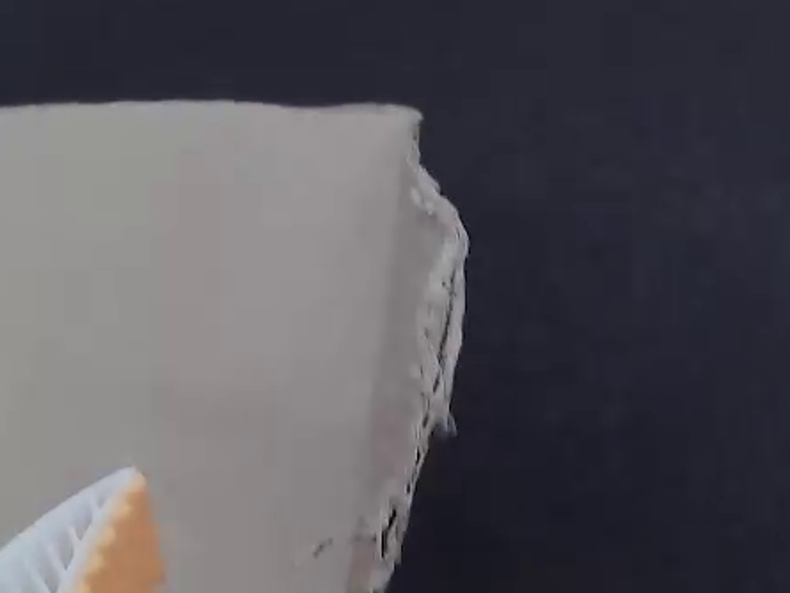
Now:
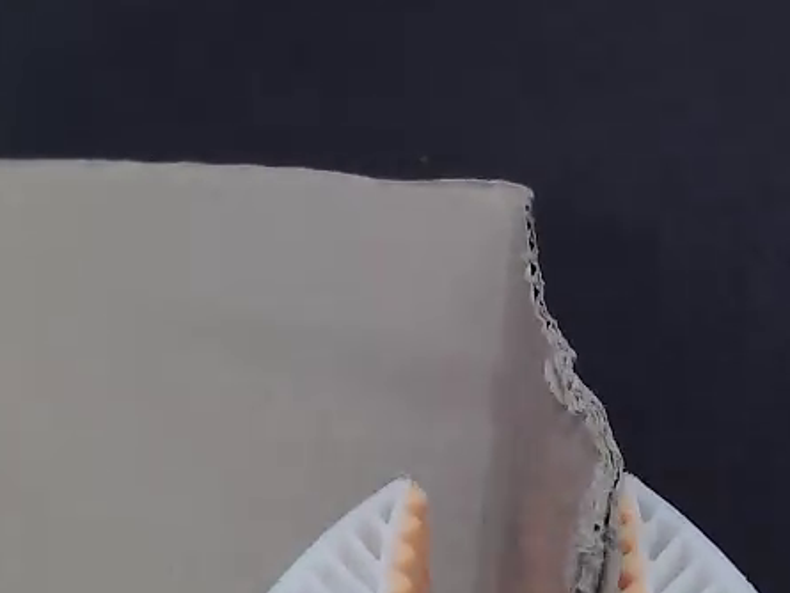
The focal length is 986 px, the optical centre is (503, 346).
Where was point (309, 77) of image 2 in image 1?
[233, 83]
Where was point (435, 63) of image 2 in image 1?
[350, 69]
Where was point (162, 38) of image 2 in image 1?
[98, 49]
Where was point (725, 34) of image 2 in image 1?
[621, 41]
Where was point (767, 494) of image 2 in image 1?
[652, 452]
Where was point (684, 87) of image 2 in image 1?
[580, 89]
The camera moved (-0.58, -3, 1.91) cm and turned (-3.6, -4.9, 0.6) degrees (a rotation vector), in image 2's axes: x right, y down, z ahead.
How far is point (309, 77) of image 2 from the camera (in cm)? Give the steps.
Same point in image 1: (233, 83)
Lens distortion: too large to triangulate
Depth ≈ 41.1 cm
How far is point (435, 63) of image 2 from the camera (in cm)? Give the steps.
Same point in image 1: (350, 69)
Lens distortion: too large to triangulate
Depth ≈ 39.0 cm
